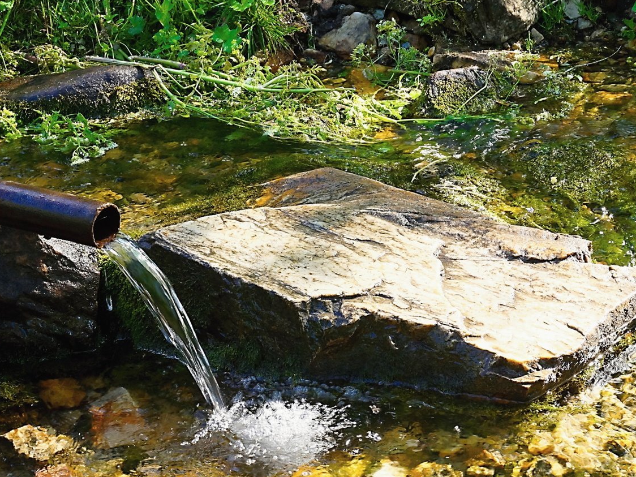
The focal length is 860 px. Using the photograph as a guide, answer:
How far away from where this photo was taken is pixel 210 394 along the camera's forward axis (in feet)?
10.6

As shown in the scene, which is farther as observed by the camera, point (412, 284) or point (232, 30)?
point (232, 30)

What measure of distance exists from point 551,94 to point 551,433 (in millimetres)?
3431

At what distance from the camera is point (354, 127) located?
548 cm

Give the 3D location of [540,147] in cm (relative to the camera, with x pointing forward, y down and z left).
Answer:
(505, -53, -130)

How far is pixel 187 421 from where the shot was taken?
10.3ft

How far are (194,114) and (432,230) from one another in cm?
248

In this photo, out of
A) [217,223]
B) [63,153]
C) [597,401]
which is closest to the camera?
[597,401]

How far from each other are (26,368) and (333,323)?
131 cm

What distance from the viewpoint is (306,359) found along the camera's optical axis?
323 centimetres

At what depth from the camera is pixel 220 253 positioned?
3.40m

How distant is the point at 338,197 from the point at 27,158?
6.65 feet

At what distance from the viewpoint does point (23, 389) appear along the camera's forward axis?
3.32 metres

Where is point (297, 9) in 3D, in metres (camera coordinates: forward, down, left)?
(7.01, -1.86, 0.16)

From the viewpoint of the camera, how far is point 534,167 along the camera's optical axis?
4.85 metres

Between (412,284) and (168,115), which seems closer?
(412,284)

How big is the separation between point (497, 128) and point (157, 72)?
2295 mm

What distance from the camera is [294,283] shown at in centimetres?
323

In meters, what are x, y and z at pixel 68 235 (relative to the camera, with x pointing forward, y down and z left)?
(3.08, -0.01, 0.91)

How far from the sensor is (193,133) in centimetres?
546

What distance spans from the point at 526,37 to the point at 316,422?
14.9 feet

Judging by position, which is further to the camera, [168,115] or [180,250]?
[168,115]

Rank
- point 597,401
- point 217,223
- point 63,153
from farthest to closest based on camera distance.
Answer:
point 63,153, point 217,223, point 597,401
